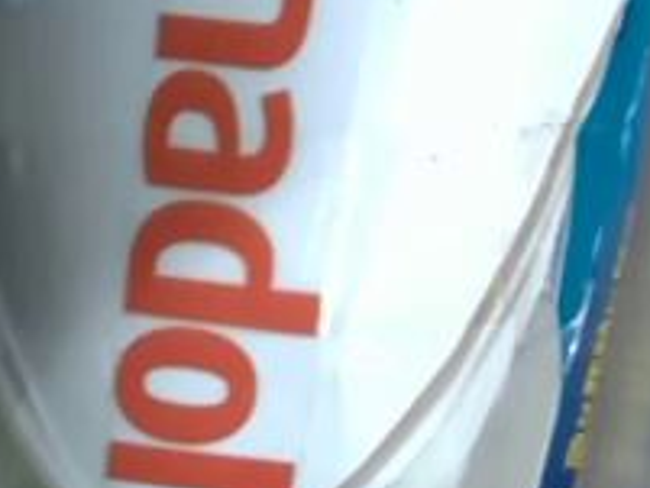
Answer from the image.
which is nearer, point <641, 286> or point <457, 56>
point <457, 56>
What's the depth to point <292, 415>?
2.5 in
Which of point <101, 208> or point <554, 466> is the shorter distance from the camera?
point <101, 208>
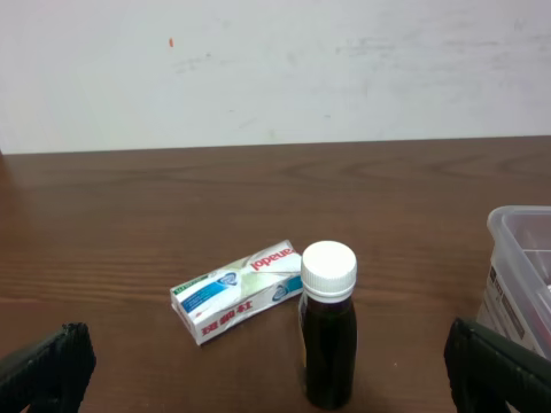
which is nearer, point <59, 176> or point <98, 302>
point <98, 302>
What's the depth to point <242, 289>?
11.6 in
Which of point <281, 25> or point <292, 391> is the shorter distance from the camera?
point <292, 391>
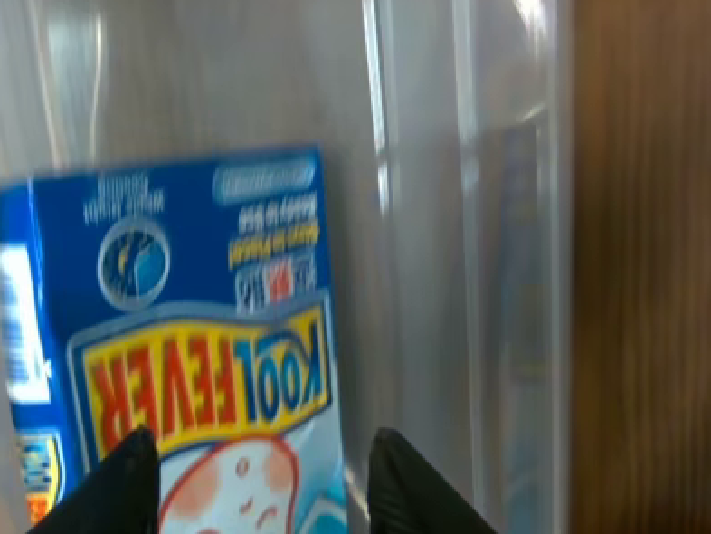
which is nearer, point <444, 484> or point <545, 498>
point <444, 484>
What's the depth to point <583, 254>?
9.9 in
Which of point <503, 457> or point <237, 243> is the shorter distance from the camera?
point <237, 243>
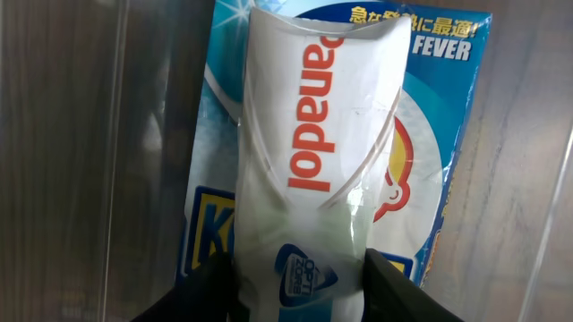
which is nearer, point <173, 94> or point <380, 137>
point <380, 137>
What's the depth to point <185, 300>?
2.5 in
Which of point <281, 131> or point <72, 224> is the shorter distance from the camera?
point <281, 131>
